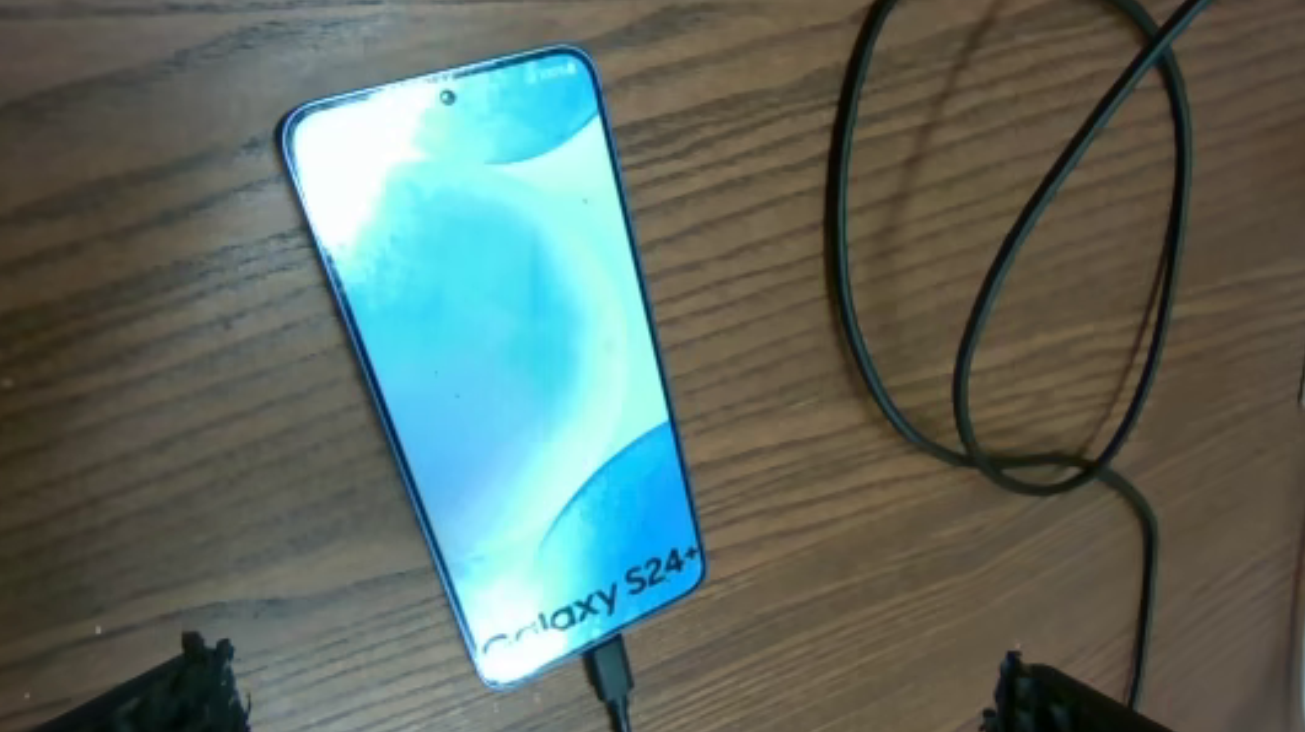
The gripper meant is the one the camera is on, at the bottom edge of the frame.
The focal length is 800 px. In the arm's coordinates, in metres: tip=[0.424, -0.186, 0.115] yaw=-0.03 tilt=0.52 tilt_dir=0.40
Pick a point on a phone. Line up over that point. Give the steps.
Phone: at (455, 175)
Going straight down, the gripper lands at: (401, 447)
Error right in the image ≈ 0.015 m
Error up in the image ≈ 0.063 m
Image right, in the arm's axes = (cos(yaw), sin(yaw)) = (cos(-0.03), sin(-0.03)) = (1.000, -0.030)
Image up, in the arm's axes = (-sin(yaw), cos(yaw)) = (0.030, 1.000)
Move = error right × image right + error up × image up = 0.015 × (1.000, -0.030) + 0.063 × (0.030, 1.000) = (0.017, 0.063) m
Target = tip + move = (0.424, -0.186) + (0.017, 0.063) = (0.441, -0.123) m
Length of the move = √(0.017² + 0.063²) = 0.065 m
Lined up before the move (within 0.02 m)? 0.065 ≥ 0.02, so no
